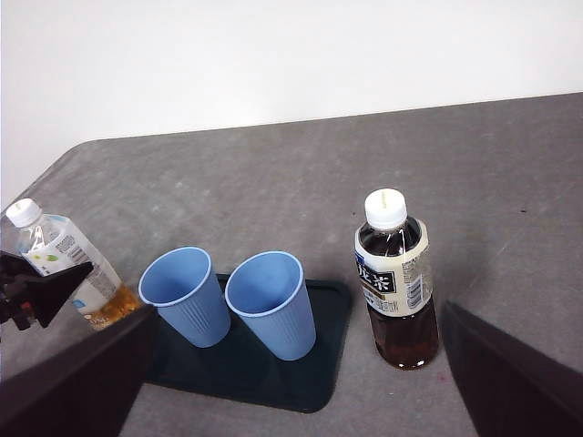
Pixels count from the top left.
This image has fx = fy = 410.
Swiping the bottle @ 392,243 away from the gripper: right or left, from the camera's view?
right
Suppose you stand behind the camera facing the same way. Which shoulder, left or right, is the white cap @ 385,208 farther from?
left
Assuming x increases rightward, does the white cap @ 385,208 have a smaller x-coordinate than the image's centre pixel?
no
